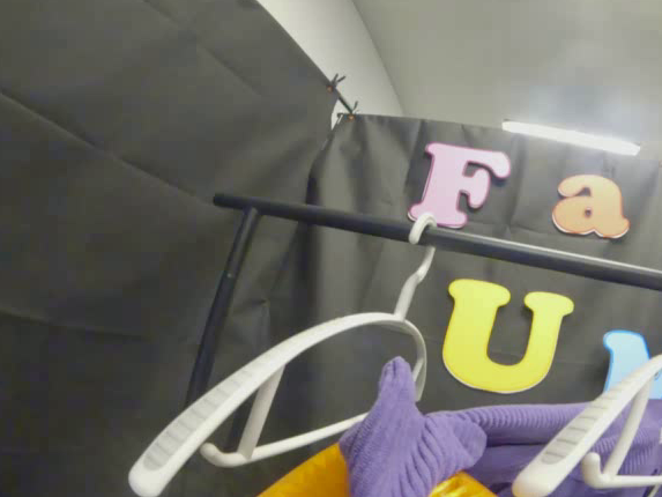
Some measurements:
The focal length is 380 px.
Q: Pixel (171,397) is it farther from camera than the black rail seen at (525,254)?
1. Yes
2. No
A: 1. Yes
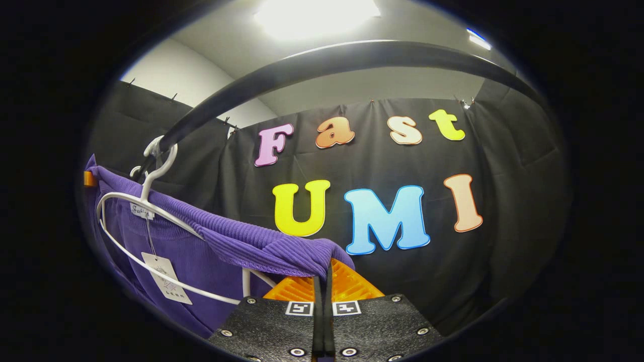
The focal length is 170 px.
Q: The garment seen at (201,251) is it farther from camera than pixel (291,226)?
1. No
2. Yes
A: 1. No
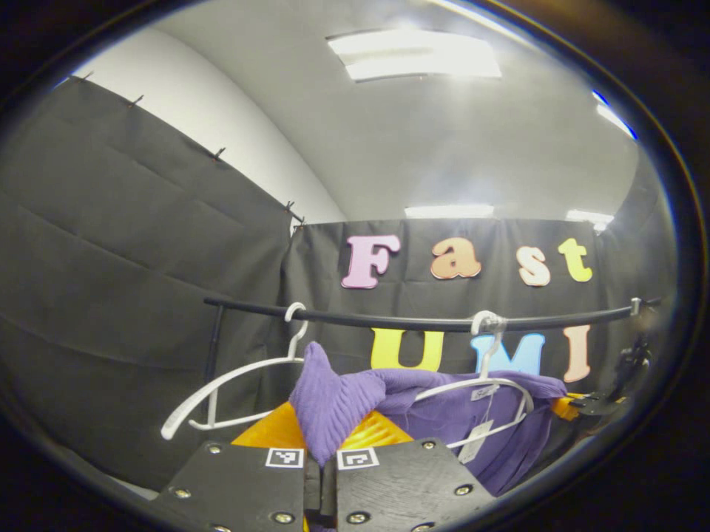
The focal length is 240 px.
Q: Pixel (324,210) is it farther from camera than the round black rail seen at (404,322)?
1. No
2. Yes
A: 2. Yes
